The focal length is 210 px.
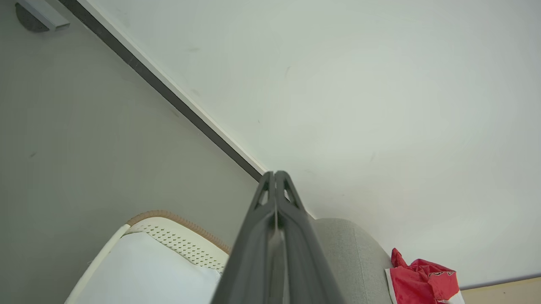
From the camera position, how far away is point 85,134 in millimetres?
457

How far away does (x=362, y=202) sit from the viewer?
90.1 cm

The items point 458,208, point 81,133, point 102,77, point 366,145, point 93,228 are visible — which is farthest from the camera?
point 458,208

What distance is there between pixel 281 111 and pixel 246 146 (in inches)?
7.83

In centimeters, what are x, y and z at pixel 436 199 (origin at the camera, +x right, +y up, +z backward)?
(68.7, -16.1, -82.7)

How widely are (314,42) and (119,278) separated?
662 mm

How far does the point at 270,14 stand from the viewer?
502 millimetres

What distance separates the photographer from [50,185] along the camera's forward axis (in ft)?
1.219

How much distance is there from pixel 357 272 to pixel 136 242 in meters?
0.513

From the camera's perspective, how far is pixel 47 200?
361 millimetres

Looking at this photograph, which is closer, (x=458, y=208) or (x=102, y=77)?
(x=102, y=77)

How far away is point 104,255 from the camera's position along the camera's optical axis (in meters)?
0.259

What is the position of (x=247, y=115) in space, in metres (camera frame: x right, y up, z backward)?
(-0.075, 0.154, -0.691)

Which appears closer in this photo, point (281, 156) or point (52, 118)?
point (52, 118)

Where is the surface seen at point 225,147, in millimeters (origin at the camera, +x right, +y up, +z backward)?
(-172, 50, -790)

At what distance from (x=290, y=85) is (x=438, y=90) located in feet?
1.375

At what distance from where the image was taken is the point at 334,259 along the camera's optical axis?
553 mm

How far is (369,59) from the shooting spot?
539 millimetres

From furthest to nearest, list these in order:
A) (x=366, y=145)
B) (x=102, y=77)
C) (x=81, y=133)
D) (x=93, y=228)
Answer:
1. (x=366, y=145)
2. (x=102, y=77)
3. (x=81, y=133)
4. (x=93, y=228)

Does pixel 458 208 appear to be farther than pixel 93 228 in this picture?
Yes

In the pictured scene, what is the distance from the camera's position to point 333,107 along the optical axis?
63.8 cm

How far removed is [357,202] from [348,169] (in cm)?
20.5

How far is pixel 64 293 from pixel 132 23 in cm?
64.3
